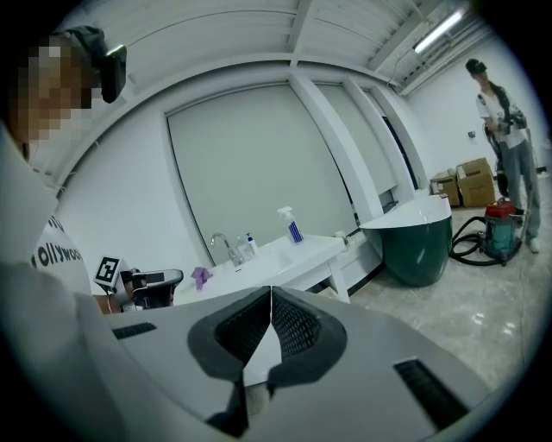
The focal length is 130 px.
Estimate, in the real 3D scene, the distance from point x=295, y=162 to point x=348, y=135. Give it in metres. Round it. I'd say 0.69 metres.
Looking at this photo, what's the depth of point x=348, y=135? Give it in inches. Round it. It's about 44 inches away.
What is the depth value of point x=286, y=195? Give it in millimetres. Estimated at 1196 millimetres.
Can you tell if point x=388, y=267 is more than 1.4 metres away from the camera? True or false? False.
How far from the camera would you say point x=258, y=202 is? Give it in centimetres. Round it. Close to 115 centimetres.
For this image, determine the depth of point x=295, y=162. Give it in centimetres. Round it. Maybe 122 centimetres.
